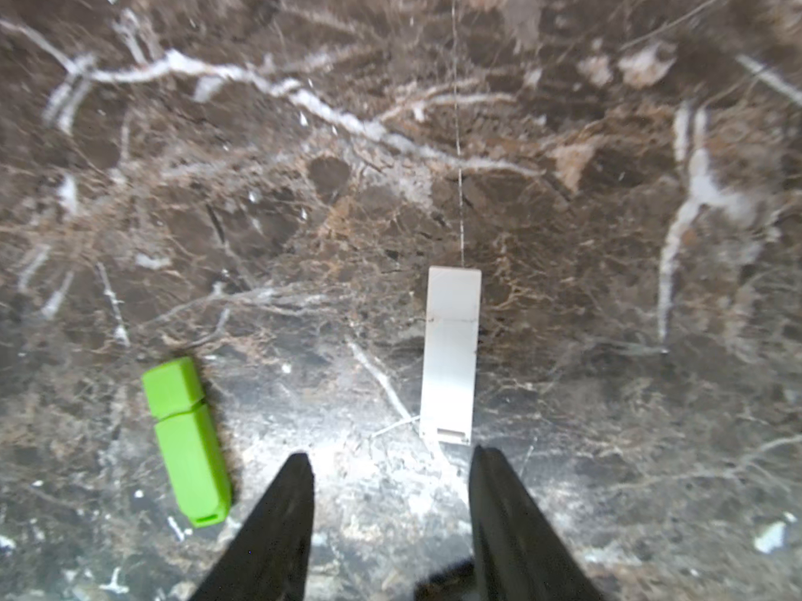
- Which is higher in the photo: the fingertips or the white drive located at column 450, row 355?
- the white drive located at column 450, row 355
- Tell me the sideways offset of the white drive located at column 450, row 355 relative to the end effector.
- 18 mm to the right
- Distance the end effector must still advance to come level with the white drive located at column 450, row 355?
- ~43 mm
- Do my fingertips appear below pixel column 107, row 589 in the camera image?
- no
